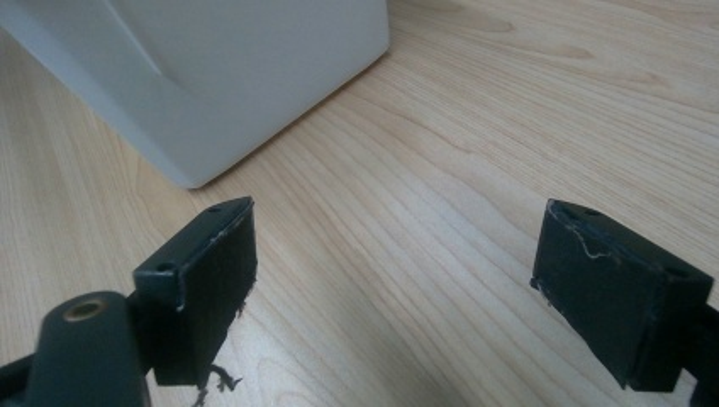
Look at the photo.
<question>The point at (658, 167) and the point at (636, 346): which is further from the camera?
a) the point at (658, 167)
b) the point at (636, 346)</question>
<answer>a</answer>
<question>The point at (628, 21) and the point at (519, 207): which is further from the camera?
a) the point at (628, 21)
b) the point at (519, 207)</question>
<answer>a</answer>
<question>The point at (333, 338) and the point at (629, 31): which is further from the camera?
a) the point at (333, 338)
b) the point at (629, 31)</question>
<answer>b</answer>
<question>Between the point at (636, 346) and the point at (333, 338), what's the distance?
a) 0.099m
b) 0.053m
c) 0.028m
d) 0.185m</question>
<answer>a</answer>
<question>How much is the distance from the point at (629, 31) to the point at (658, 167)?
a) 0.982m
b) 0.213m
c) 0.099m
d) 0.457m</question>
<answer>c</answer>
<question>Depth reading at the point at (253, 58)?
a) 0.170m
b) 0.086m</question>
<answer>a</answer>
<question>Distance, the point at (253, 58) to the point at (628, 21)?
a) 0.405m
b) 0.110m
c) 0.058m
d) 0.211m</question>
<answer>d</answer>
